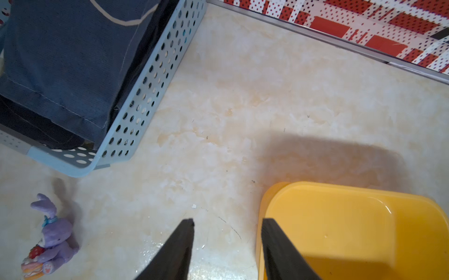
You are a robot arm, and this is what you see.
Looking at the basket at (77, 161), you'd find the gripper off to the right in this shot.
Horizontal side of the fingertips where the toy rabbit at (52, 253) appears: left
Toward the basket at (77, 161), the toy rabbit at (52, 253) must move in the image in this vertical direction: up.
